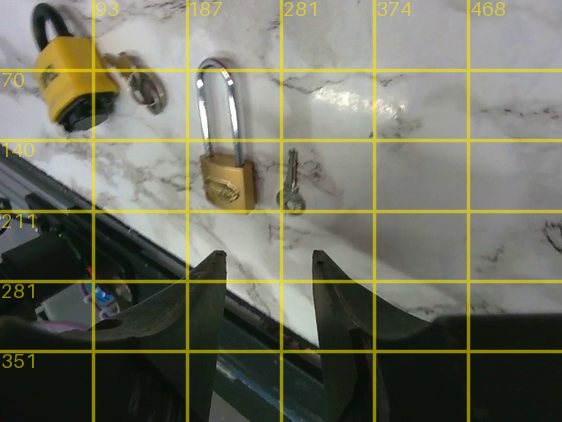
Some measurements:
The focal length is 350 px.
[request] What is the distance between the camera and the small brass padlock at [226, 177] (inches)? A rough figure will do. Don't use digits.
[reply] seven inches
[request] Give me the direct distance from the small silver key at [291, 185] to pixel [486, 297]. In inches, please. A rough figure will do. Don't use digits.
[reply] four inches
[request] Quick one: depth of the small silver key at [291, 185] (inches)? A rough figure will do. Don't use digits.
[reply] six inches
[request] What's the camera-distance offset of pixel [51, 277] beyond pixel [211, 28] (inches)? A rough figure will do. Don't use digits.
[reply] eight inches
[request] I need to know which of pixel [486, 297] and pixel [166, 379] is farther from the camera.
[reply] pixel [486, 297]
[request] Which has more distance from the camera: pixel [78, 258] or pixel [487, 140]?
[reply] pixel [78, 258]
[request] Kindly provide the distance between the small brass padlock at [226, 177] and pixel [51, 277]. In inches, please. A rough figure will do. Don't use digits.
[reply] eleven inches
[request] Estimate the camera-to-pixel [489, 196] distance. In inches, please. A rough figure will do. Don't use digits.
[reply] four inches
